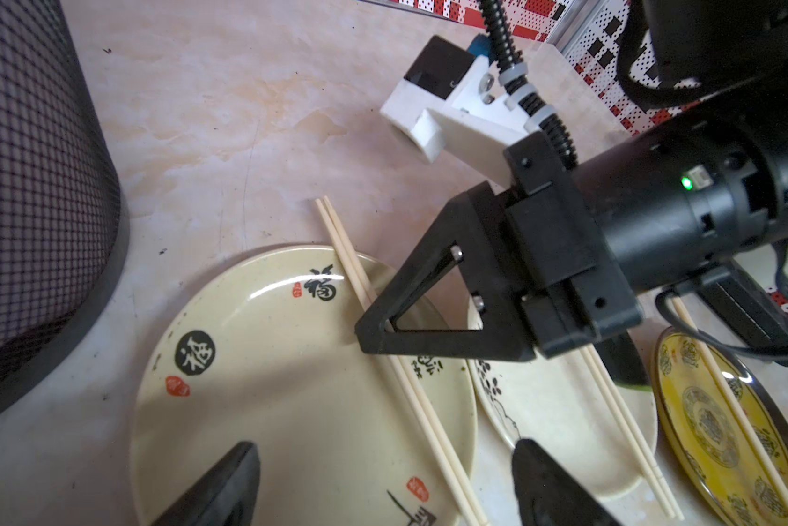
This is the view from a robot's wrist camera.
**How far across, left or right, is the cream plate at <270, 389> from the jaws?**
5.3 centimetres left

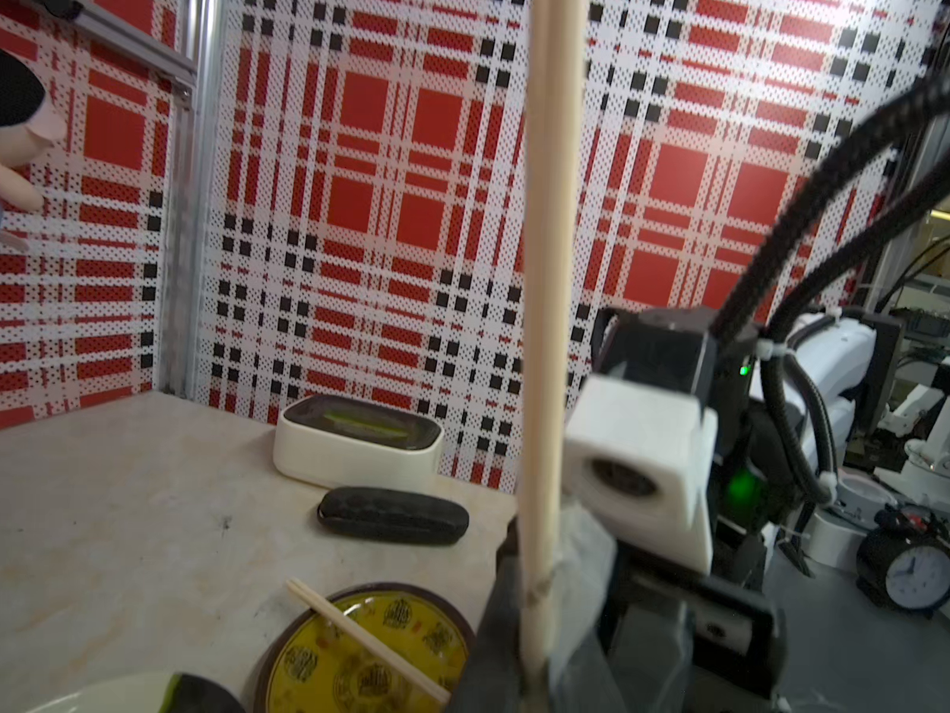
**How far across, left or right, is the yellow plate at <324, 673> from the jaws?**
14.8 centimetres left

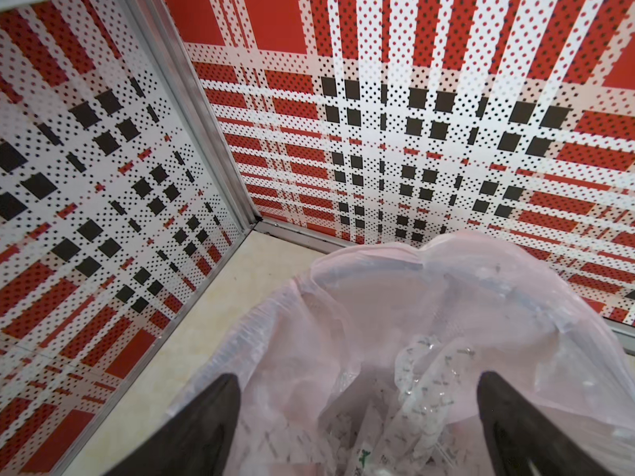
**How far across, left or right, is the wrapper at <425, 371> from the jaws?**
5.5 centimetres right

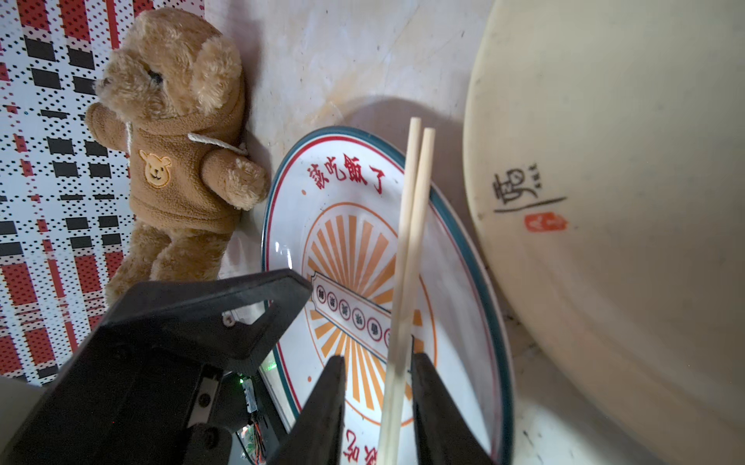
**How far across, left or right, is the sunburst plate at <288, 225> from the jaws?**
6.5 centimetres left

